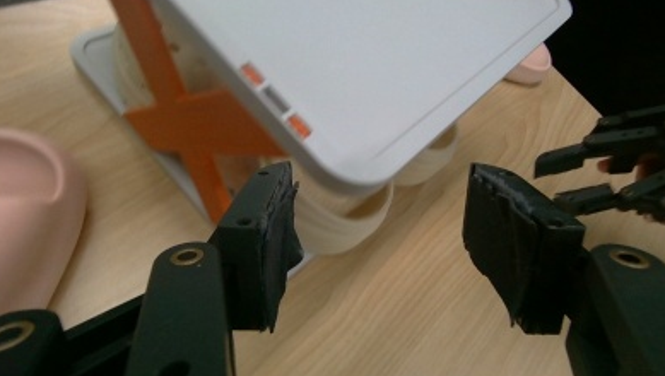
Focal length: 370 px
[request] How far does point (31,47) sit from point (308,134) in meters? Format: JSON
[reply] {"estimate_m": 0.298}
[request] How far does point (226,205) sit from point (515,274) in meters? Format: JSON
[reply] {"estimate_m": 0.190}
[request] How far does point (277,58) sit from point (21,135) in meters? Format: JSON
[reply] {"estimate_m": 0.185}
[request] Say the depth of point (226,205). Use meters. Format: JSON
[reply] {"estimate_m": 0.237}
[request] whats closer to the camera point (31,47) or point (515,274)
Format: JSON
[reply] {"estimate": "point (515,274)"}
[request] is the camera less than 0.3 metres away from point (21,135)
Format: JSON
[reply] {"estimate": true}
